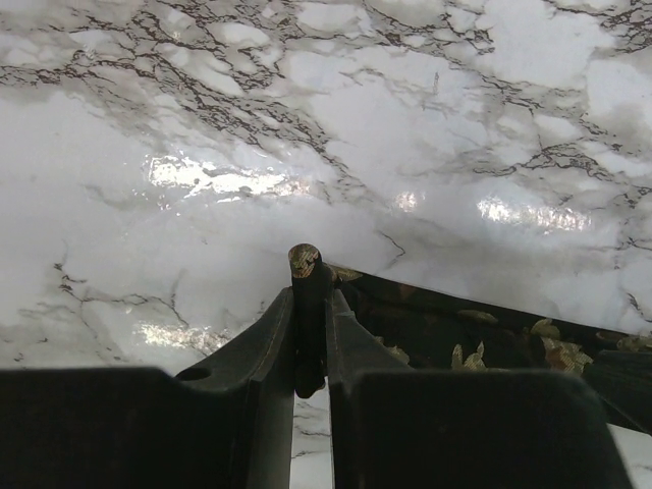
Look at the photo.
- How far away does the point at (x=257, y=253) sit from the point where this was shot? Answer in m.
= 0.185
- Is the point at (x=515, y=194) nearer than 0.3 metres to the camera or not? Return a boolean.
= True
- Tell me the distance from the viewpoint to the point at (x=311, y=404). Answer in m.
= 0.192
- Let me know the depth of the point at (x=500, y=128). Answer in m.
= 0.188
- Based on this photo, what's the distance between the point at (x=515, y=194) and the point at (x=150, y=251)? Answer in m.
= 0.174
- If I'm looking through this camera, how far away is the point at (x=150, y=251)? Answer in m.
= 0.181
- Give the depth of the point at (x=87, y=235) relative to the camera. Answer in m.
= 0.179
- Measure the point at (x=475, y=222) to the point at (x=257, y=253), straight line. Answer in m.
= 0.104
